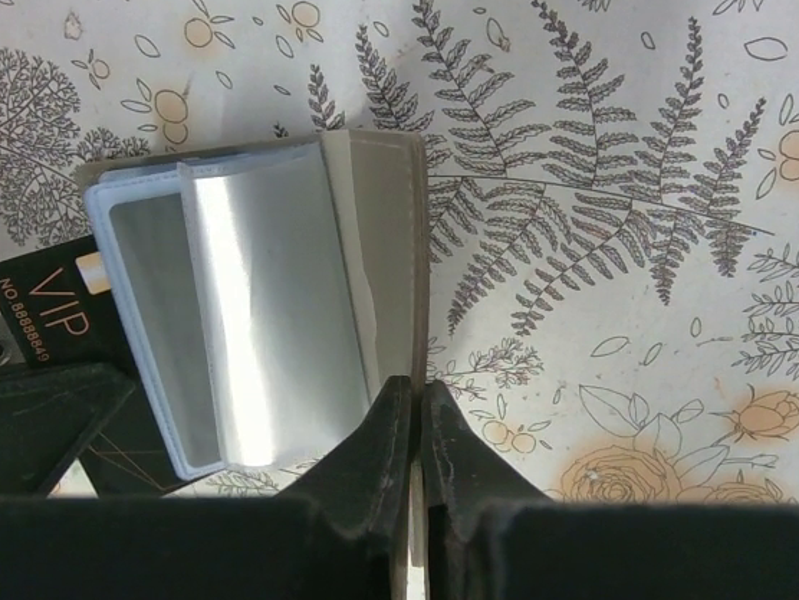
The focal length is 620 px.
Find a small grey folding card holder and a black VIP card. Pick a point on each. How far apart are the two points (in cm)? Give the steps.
Small grey folding card holder: pixel (260, 238), depth ≈ 16.5 cm
Black VIP card: pixel (49, 287), depth ≈ 17.0 cm
Offset across the image ≈ 6.1 cm
Depth offset = 17.0 - 16.5 = 0.5 cm
Distance = sqrt(offset across the image^2 + depth offset^2) = sqrt(6.1^2 + 0.5^2) = 6.1 cm
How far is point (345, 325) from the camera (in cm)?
18.4
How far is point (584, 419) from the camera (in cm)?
20.9
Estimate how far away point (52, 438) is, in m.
0.173
